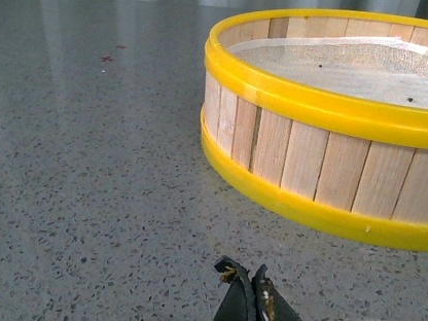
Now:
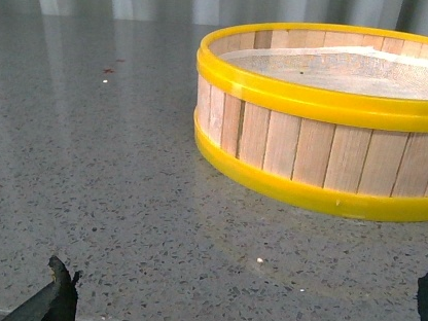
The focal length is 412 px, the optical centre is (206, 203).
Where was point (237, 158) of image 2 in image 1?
[250, 172]
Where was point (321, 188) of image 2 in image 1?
[348, 212]
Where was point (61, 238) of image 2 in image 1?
[44, 271]
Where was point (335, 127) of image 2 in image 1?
[370, 143]
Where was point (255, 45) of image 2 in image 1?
[269, 34]
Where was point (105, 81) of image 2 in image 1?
[103, 71]
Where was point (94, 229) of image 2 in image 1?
[83, 260]
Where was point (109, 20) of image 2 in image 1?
[110, 0]
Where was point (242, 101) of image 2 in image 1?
[258, 107]
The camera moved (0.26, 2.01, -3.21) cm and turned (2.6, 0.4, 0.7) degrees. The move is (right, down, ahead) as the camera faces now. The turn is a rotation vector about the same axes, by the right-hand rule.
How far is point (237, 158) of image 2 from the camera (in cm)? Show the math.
In image 1: (250, 172)
Lens distortion: small
With the camera's turn undone = (250, 172) rotated by (-2.6, -0.4, -0.7) degrees = (247, 190)
Parallax in y = 190 - 158 = 32 px
Pixels from centre = 190 - 203 = -13 px
Depth = (focal length * move down - pixels from centre * move ahead) / parallax = (412 * 2.01 - (-13) * (-3.21)) / 32 = (828.12 - 41.73) / 32 = 786.39 / 32 = 24.6 cm
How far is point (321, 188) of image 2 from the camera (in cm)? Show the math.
In image 1: (348, 212)
Lens distortion: small
With the camera's turn undone = (348, 212) rotated by (-2.6, -0.4, -0.7) degrees = (345, 229)
Parallax in y = 229 - 188 = 41 px
Pixels from centre = 229 - 203 = 26 px
Depth = (focal length * move down - pixels from centre * move ahead) / parallax = (412 * 2.01 - 26 * (-3.21)) / 41 = (828.12 - (-83.46)) / 41 = 911.58 / 41 = 22.2 cm
